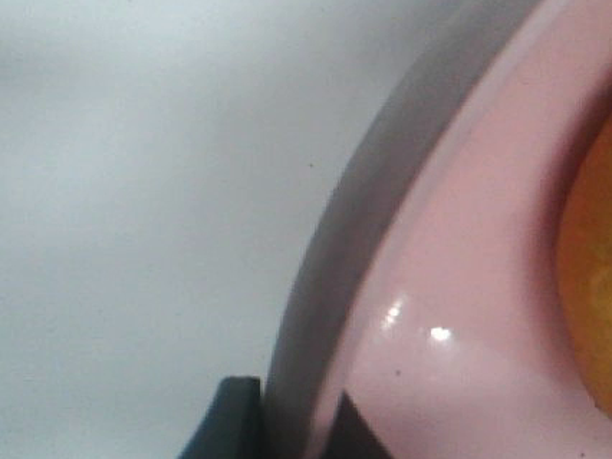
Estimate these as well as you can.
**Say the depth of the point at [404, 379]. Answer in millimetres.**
118 millimetres.

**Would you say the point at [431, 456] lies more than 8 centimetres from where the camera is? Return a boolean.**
true

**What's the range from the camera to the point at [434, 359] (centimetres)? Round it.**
It's about 12 centimetres away.

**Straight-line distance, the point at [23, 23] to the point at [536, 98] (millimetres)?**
Just about 123 millimetres.

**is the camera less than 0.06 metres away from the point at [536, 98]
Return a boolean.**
false

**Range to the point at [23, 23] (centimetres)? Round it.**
The depth is 17 centimetres.

